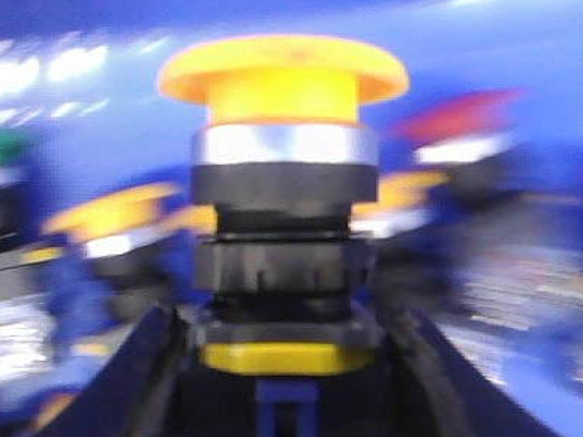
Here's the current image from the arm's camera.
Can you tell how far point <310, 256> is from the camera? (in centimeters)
It's about 10.6 centimeters away.
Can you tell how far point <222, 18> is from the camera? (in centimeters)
It's about 27.7 centimeters away.
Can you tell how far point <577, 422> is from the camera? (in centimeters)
It's about 26.5 centimeters away.
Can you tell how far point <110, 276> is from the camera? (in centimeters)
It's about 23.9 centimeters away.
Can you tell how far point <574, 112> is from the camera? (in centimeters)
It's about 27.6 centimeters away.
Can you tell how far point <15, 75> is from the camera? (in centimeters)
It's about 27.0 centimeters away.
